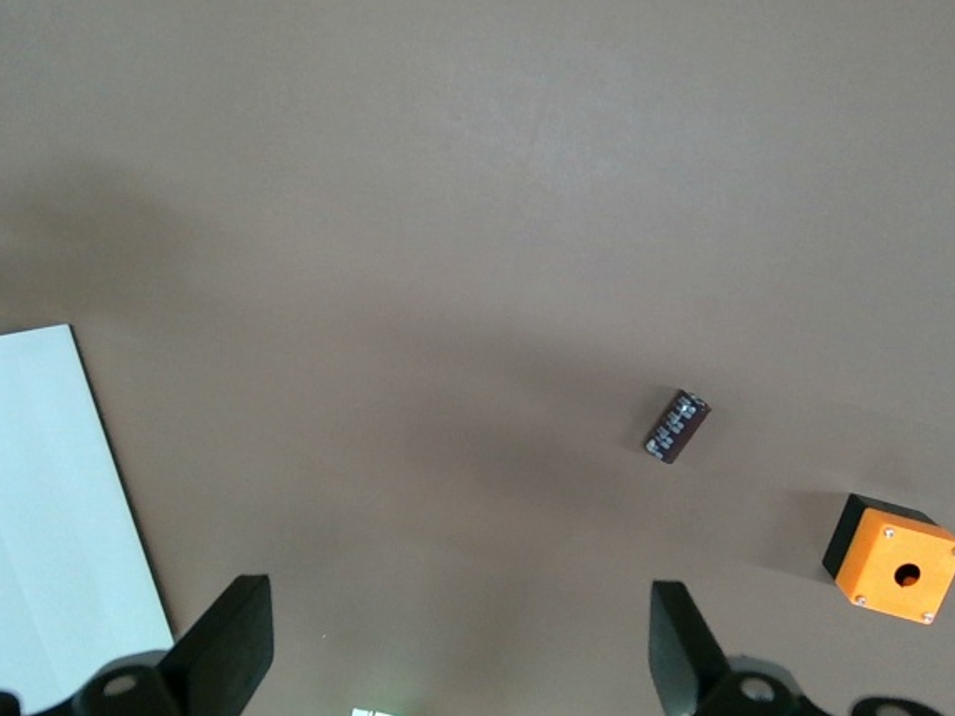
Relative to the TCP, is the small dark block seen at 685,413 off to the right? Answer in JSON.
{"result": true}
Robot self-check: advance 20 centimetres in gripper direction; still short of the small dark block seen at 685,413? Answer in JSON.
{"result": true}
